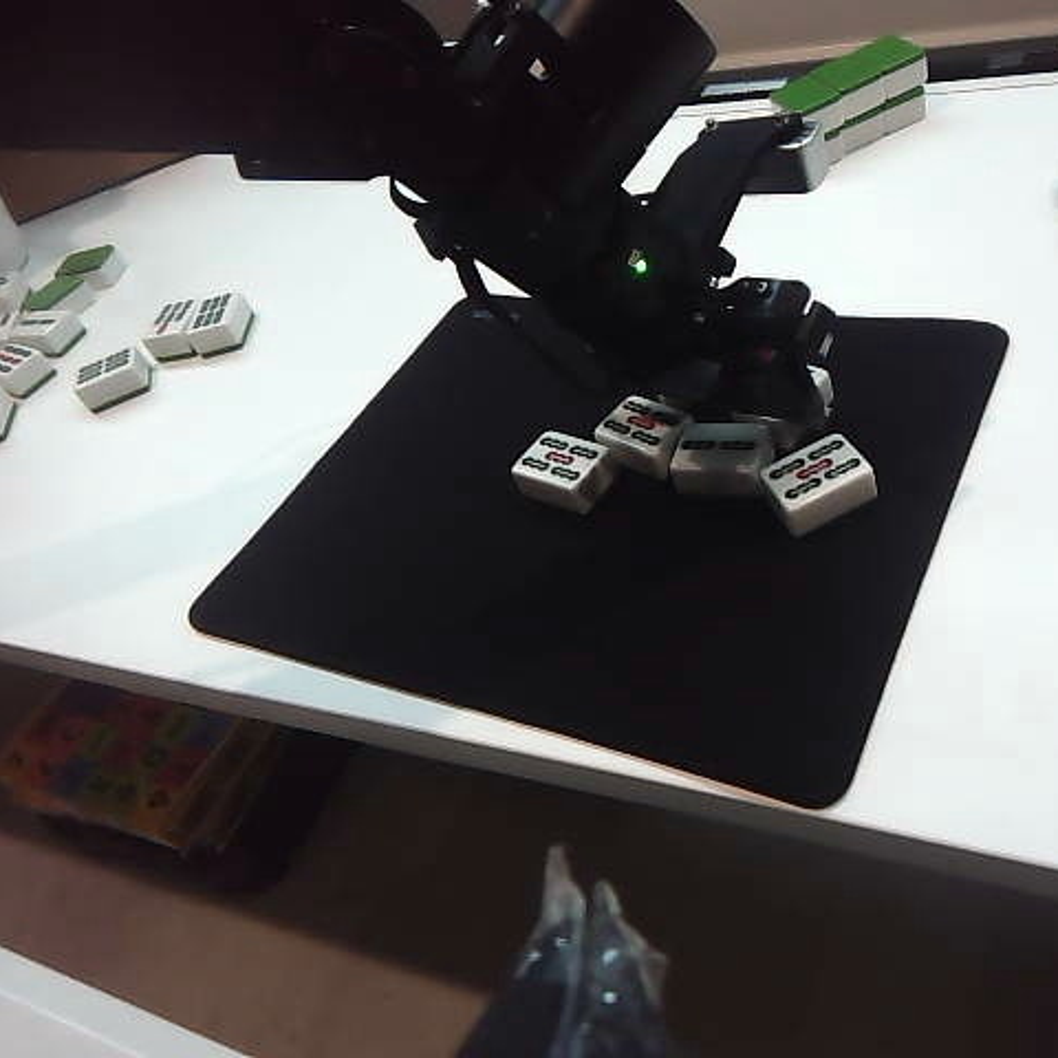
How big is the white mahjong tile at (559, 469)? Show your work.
Real size ≈ 4.9 cm
Endpoints: (521, 456), (609, 486)
Size in pixels = √((609 - 521)² + (486 - 456)²) = 93 px
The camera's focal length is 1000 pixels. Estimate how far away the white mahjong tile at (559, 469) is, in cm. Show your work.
Distance = focal length · real size / size in pixels = 1000 · 4.9 / 93 = 52.7 cm
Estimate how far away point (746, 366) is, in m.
0.432
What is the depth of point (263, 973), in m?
1.278
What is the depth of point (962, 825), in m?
0.354
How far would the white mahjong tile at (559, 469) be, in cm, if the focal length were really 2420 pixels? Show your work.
Distance = focal length · real size / size in pixels = 2420 · 4.9 / 93 = 127.5 cm
